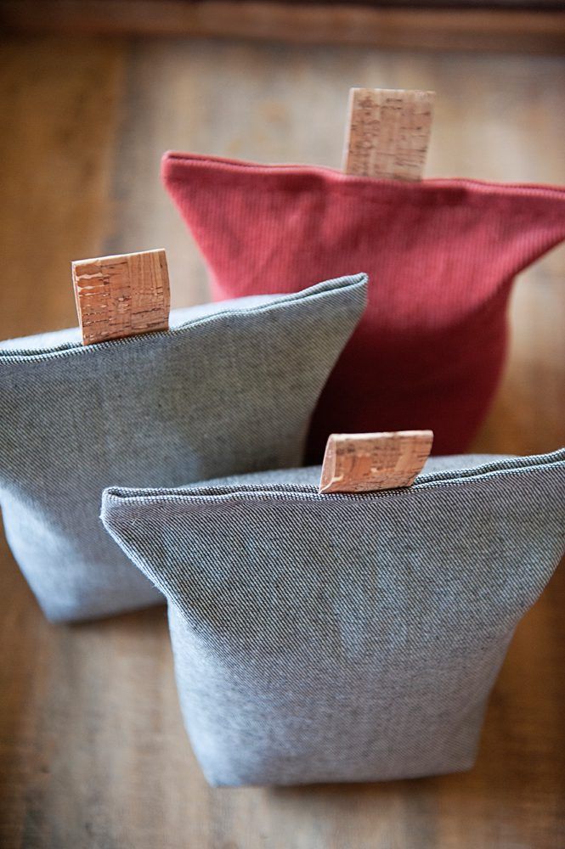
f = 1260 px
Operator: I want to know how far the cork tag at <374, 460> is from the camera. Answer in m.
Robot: ~0.296m
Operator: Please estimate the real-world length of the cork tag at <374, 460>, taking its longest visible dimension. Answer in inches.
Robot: ~1.0in
